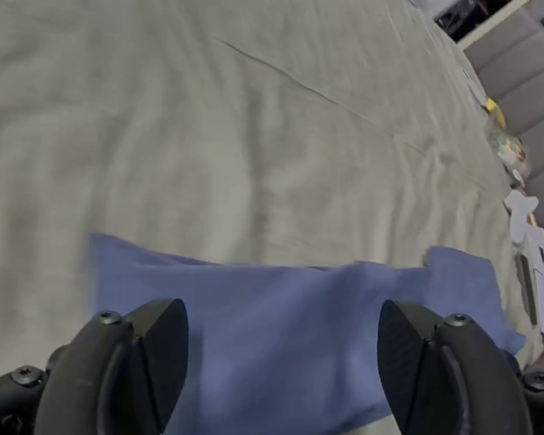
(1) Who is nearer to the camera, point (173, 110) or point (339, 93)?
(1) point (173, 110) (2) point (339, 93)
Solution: 1
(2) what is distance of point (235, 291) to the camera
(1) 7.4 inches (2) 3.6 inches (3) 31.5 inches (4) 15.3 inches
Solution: 1
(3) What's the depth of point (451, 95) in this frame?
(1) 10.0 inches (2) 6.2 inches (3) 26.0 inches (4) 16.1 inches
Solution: 3
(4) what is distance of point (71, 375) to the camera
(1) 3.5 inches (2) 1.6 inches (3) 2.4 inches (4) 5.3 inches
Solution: 3
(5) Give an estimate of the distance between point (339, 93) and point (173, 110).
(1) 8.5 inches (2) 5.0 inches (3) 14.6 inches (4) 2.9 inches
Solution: 1
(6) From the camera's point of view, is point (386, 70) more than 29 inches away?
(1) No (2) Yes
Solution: 1
